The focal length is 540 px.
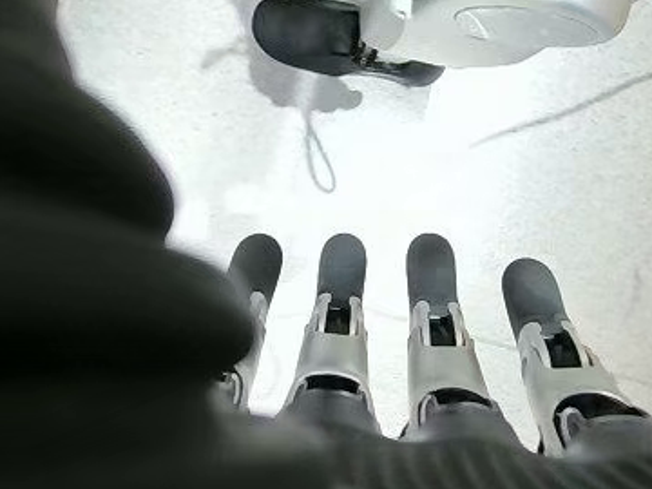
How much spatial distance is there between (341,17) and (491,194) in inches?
8.06

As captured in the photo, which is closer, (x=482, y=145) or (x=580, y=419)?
(x=580, y=419)

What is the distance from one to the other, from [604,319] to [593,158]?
153 millimetres

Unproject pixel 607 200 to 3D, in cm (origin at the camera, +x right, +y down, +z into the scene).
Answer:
(26.0, -4.1, 49.1)

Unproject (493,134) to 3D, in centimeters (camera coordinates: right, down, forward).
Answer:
(15.2, -9.9, 48.3)

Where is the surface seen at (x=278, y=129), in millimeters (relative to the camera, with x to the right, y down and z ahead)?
(-43, -104, 484)

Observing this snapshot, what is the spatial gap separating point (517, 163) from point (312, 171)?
0.612 ft

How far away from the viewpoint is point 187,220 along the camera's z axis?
494 mm

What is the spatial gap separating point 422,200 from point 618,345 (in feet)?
0.775

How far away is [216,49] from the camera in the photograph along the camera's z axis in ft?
1.546

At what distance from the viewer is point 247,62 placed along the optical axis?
47.4cm

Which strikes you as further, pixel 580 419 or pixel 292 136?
pixel 292 136

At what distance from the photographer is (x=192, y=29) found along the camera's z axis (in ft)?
1.535

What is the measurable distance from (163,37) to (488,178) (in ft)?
1.027

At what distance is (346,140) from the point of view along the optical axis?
0.485 meters

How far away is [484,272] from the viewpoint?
50.2 cm

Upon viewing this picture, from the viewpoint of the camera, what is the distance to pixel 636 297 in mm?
505

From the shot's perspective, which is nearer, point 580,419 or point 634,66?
point 580,419

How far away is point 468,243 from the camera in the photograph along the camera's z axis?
0.497 meters

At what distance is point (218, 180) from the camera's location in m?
0.489

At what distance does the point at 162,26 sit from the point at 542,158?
35.6 cm
